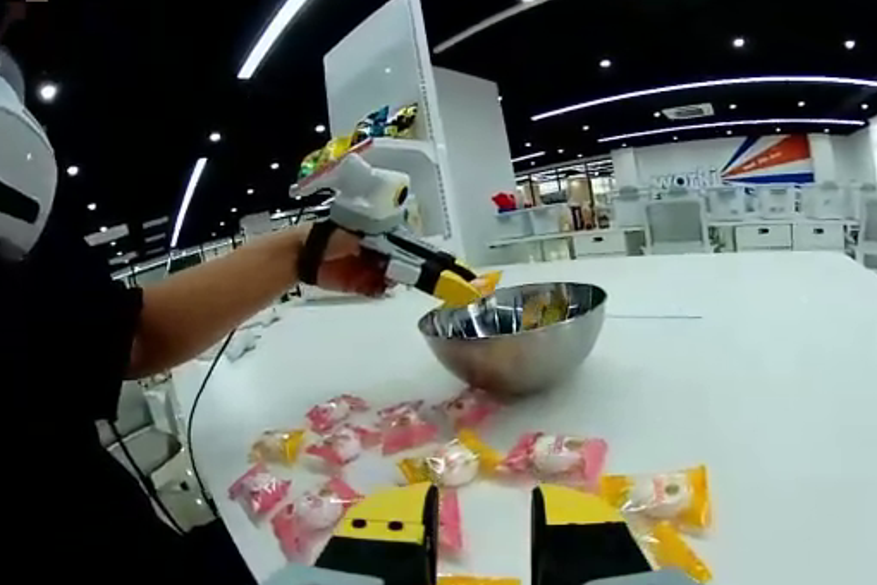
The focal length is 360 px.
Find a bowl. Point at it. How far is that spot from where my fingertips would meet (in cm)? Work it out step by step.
Where the fingertips would meet: at (513, 462), depth ~ 12.8 cm
Bowl: at (511, 350), depth ~ 29.8 cm
Ahead = object depth - fingertip depth = 29.8 - 12.8 = 17.0 cm
Right of the fingertips ~ 1.2 cm
Down from the fingertips ~ -2.5 cm
Straight-line distance = sqrt(ahead**2 + right**2 + down**2) = sqrt(17.0**2 + 1.2**2 + (-2.5)**2) = 17.2 cm
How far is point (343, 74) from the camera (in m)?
1.474
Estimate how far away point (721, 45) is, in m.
2.694
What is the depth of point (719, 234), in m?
1.950
